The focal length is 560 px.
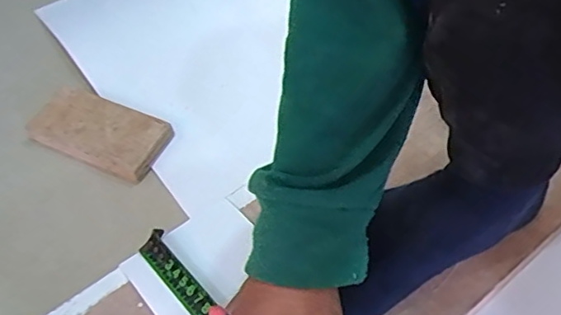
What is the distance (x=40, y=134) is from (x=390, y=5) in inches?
15.39

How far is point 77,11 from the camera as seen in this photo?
69.9cm

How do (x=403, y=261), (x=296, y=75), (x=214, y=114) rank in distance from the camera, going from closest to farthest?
1. (x=296, y=75)
2. (x=403, y=261)
3. (x=214, y=114)

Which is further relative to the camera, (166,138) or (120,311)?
(166,138)

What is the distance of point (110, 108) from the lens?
552 mm

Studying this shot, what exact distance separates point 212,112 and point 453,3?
0.369 meters

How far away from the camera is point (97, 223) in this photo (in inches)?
19.57

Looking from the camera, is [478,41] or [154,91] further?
[154,91]

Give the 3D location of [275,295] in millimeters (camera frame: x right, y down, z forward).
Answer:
(-3, 76, 307)

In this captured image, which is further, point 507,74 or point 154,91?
point 154,91

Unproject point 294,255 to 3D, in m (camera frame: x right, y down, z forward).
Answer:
(0.008, 0.054, 0.306)

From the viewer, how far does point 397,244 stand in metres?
0.383

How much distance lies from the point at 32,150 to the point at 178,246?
0.648ft

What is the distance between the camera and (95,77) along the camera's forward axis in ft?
1.888

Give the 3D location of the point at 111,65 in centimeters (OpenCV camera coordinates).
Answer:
(-18.0, -9.8, 59.5)

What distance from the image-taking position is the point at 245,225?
18.54 inches

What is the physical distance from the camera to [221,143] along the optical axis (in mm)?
548

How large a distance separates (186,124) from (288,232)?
28.0 centimetres

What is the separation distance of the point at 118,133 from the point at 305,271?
29.6 centimetres

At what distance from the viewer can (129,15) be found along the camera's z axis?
67.3 cm

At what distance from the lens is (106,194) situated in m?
0.509

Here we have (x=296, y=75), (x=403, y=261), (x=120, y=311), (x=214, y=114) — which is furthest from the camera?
(x=214, y=114)

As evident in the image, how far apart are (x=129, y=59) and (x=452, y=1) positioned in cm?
44.5
